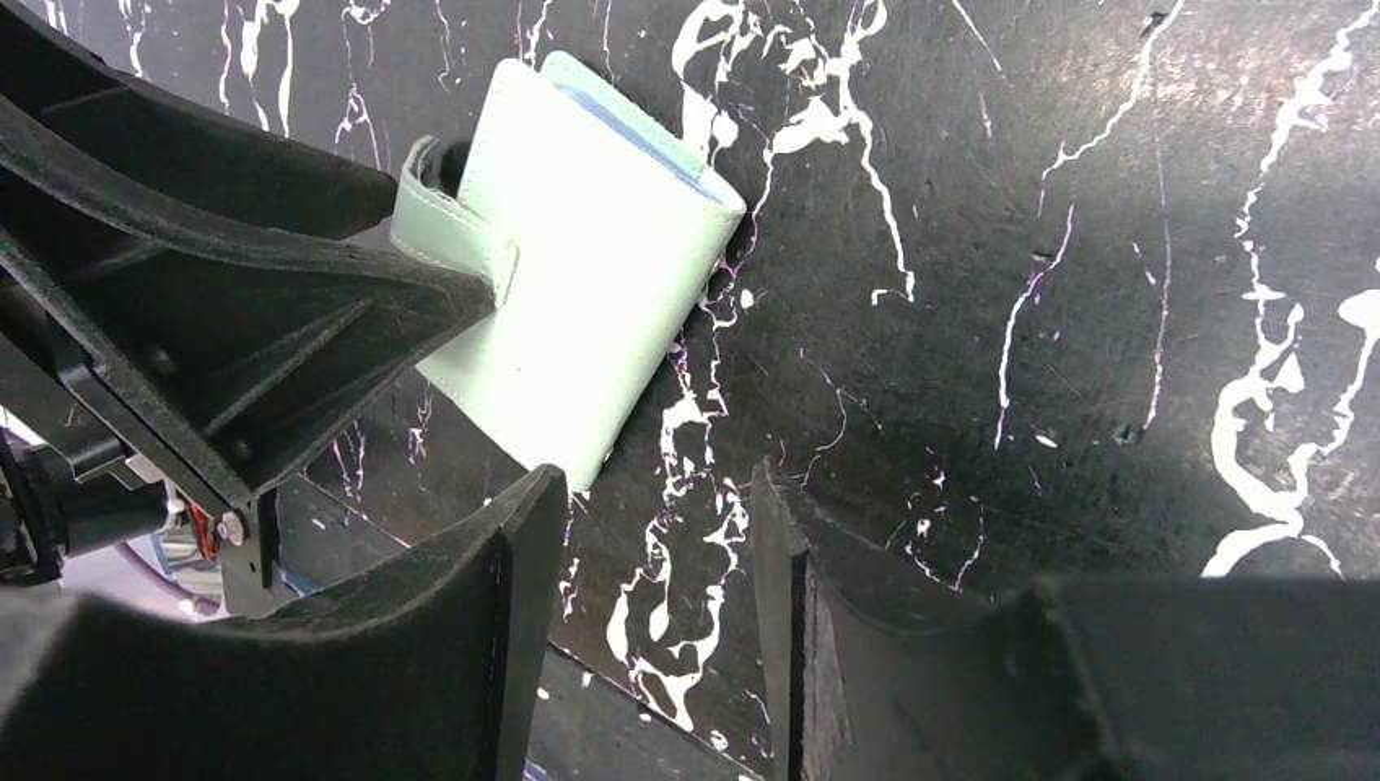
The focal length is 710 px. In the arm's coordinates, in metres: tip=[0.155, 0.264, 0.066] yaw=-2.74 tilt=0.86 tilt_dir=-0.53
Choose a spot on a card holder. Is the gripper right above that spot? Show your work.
Card holder: at (591, 218)
Spot straight below the gripper: (770, 426)
Offset right in the image ≈ -0.042 m
Offset up in the image ≈ 0.055 m
Image right, in the arm's axes = (cos(yaw), sin(yaw)) = (cos(-2.74), sin(-2.74)) = (-0.920, -0.391)
Image up, in the arm's axes = (-sin(yaw), cos(yaw)) = (0.391, -0.920)
Move = offset right · image right + offset up · image up = -0.042 · (-0.920, -0.391) + 0.055 · (0.391, -0.920) = (0.060, -0.034) m
Target = tip + move = (0.155, 0.264) + (0.060, -0.034) = (0.215, 0.230) m
Length of the move = √(0.060² + (-0.034)²) = 0.069 m
Lined up (within 0.02 m)? 0.069 ≥ 0.02, so no
